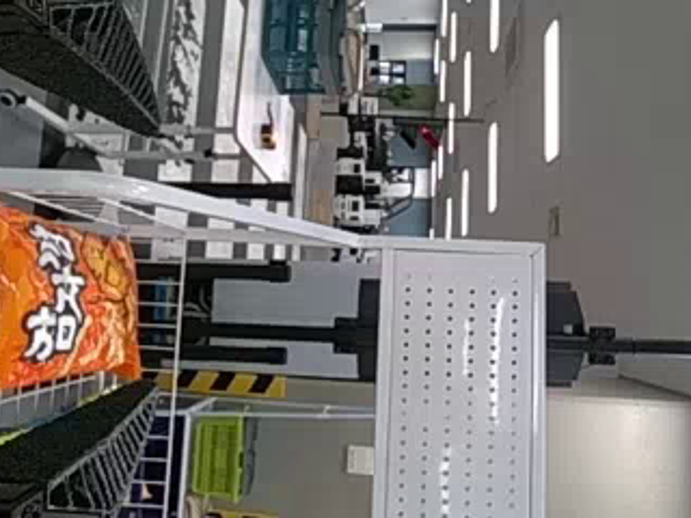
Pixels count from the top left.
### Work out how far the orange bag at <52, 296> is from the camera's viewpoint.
1.3 ft.

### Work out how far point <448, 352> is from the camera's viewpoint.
1.8 ft.

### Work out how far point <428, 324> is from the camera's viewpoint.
1.8 ft.

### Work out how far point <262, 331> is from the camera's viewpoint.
4.8 ft.

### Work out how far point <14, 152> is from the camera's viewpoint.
5.1 ft.

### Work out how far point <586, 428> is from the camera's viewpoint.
6.7 ft.

